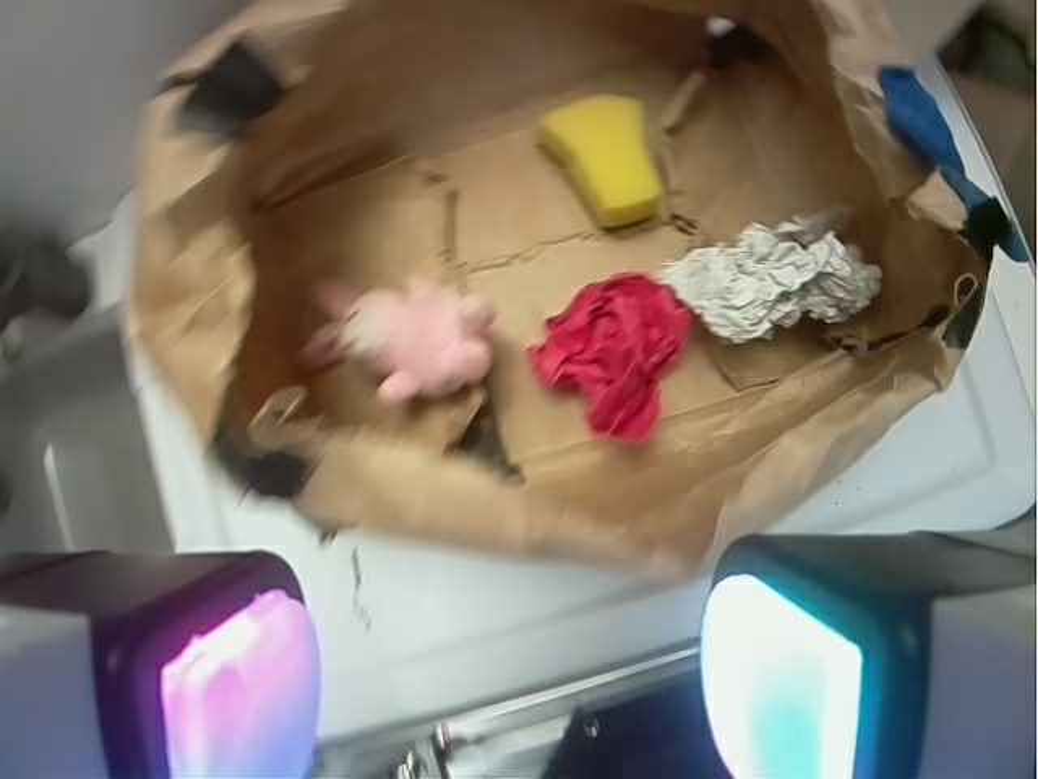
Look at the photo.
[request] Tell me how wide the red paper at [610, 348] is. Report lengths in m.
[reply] 0.053
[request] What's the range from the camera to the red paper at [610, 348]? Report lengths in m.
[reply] 0.206
